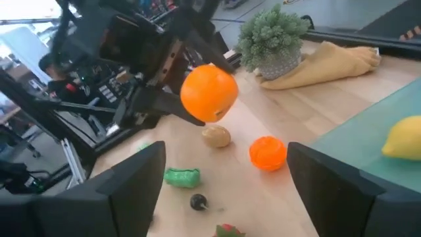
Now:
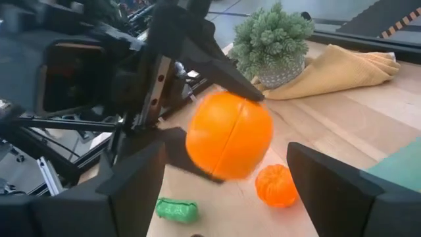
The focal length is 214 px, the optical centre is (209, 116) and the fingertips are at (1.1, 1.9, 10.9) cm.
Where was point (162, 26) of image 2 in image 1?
[179, 20]
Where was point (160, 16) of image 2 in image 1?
[179, 13]
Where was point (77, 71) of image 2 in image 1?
[122, 37]
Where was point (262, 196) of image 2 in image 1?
[254, 160]
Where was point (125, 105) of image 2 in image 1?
[146, 66]
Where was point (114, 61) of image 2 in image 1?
[145, 35]
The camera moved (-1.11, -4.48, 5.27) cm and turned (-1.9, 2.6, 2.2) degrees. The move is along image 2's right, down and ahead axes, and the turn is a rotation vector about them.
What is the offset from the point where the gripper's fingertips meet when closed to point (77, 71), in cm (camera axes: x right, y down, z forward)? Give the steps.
Match in image 1: (122, 37)
Lens distortion: small
With the camera's turn undone = (122, 37) rotated by (1.9, -2.6, -2.2) degrees = (106, 31)
Parallax in y = 31 - 71 = -40 px
Pixels from centre = 31 - 116 = -85 px
Depth = (focal length * move down - pixels from centre * move ahead) / parallax = (214 * (-4.48) - (-85) * 5.27) / (-40) = (-958.72 - (-447.95)) / (-40) = -510.77 / (-40) = 12.8 cm
Right of the camera = (x - centre x) * depth / focal length = (77 - 209) * 12.8 / 214 = -7.9 cm
Down from the camera = (y - centre y) * depth / focal length = (71 - 116) * 12.8 / 214 = -2.7 cm
From the fingertips = (right, down, depth) - fingertips = (-7.9, -2.7, 12.8) - (1.1, 1.9, 10.9) = (-9.0, -4.6, 1.9) cm
Between the fingers? no
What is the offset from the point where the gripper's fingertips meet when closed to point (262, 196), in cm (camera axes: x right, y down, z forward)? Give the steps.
Match in image 1: (254, 160)
Lens distortion: small
With the camera's turn undone = (254, 160) rotated by (1.9, -2.6, -2.2) degrees = (245, 151)
Parallax in y = 151 - 196 = -45 px
Pixels from centre = 151 - 116 = 35 px
Depth = (focal length * move down - pixels from centre * move ahead) / parallax = (214 * (-4.48) - 35 * 5.27) / (-45) = (-958.72 - 184.45) / (-45) = -1143.17 / (-45) = 25.4 cm
Right of the camera = (x - centre x) * depth / focal length = (262 - 209) * 25.4 / 214 = 6.3 cm
Down from the camera = (y - centre y) * depth / focal length = (196 - 116) * 25.4 / 214 = 9.5 cm
From the fingertips = (right, down, depth) - fingertips = (6.3, 9.5, 25.4) - (1.1, 1.9, 10.9) = (5.2, 7.6, 14.5) cm
Between the fingers? no
